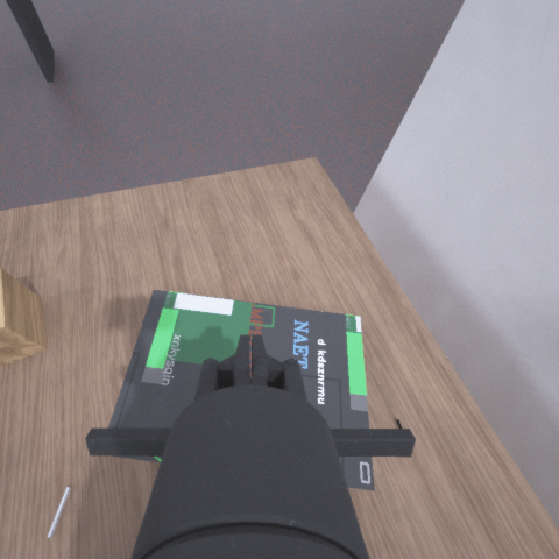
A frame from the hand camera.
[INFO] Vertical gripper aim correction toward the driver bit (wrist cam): down
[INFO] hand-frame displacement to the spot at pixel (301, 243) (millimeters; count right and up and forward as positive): +64, +15, +214
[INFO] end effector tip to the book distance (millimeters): 110
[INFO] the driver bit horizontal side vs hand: left
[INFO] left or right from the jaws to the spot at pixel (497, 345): right
